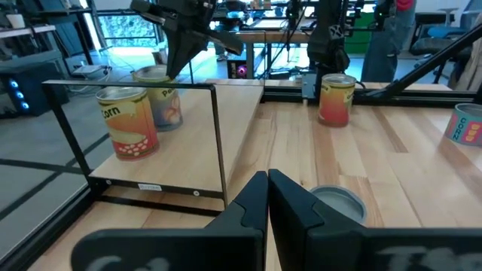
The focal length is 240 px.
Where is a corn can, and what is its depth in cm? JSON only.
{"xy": [339, 83], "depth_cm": 48.1}
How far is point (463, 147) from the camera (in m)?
0.443
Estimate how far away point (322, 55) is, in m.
0.578
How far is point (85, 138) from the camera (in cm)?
217.9
